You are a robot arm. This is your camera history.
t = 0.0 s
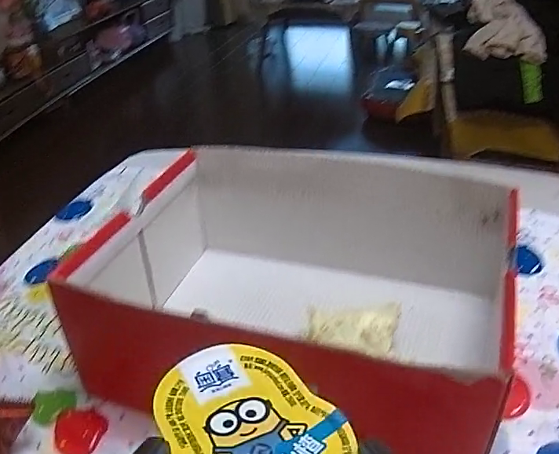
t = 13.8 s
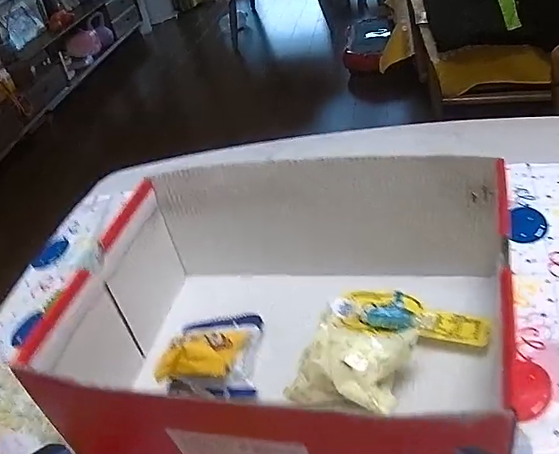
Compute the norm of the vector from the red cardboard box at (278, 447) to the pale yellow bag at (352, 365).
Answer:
0.09 m
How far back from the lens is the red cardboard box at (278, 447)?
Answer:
0.28 m
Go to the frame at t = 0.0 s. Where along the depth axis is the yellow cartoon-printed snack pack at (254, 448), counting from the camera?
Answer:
0.14 m
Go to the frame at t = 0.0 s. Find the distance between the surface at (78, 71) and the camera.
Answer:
3.27 m
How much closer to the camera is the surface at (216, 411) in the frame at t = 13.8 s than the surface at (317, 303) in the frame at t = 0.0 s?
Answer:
0.22 m
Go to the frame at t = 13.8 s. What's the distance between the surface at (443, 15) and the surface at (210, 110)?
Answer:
1.33 m
